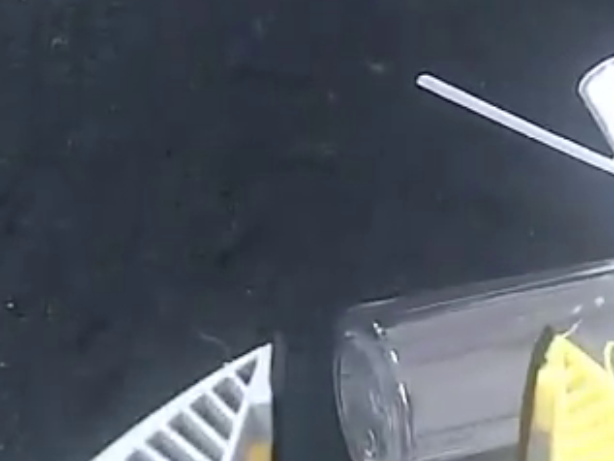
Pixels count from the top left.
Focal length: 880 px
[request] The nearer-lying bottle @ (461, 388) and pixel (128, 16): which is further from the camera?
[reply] Pixel (128, 16).
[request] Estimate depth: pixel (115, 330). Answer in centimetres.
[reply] 19.9 cm.
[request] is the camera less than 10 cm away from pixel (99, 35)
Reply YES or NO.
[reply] NO.
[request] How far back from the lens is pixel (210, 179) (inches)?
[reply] 8.7 in.
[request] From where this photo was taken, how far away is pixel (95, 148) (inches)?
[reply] 8.6 in.
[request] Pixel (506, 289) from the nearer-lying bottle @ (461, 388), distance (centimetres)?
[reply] 3.0 cm.
